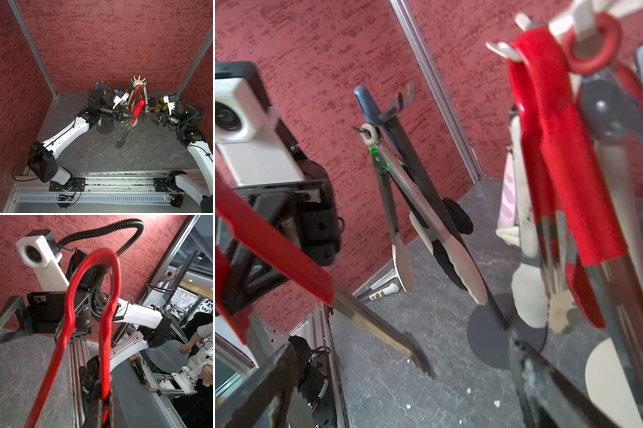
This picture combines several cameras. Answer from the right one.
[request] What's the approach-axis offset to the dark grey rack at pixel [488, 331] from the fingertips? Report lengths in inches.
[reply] 10.7 in.
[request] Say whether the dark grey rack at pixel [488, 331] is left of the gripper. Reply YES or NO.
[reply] NO.
